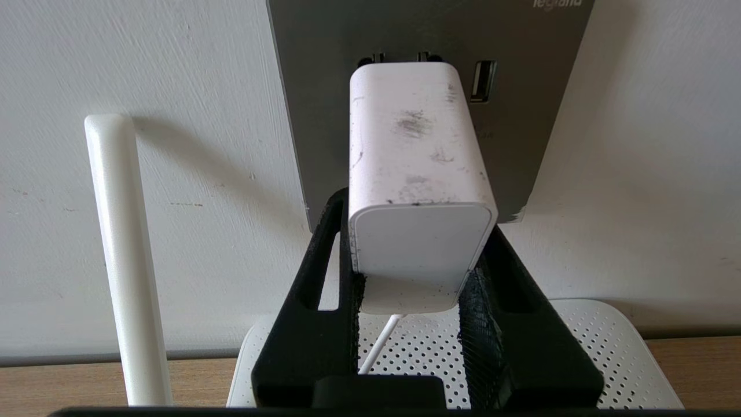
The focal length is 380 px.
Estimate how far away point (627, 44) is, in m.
0.115
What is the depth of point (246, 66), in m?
0.117
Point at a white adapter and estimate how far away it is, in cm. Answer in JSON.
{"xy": [423, 207], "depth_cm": 7.8}
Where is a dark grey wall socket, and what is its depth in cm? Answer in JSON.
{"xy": [507, 41], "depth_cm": 10.4}
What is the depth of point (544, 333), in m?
0.075
